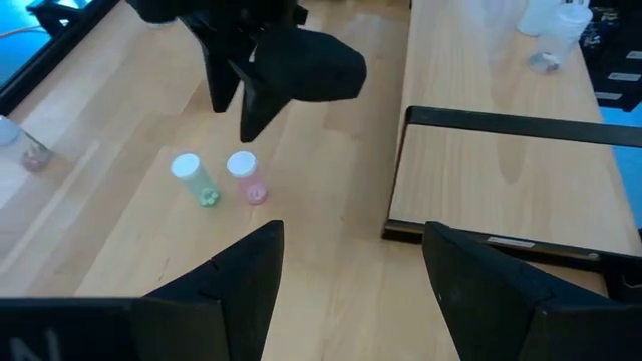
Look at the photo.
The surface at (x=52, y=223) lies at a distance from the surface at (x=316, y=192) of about 0.288 m.
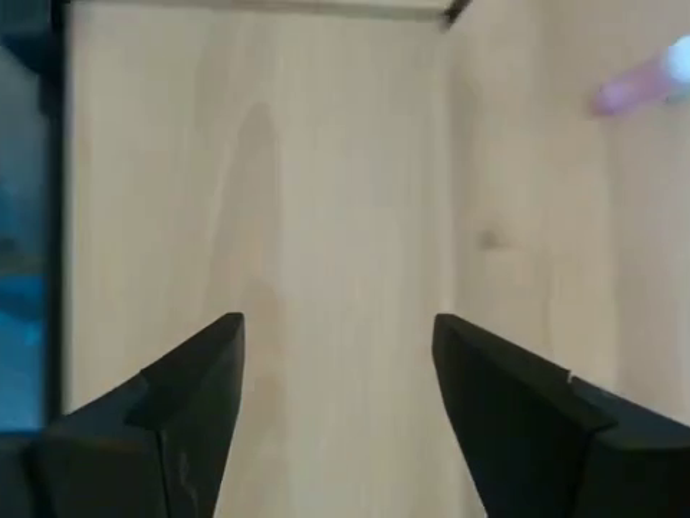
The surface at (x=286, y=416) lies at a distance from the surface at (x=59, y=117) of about 0.190 m.
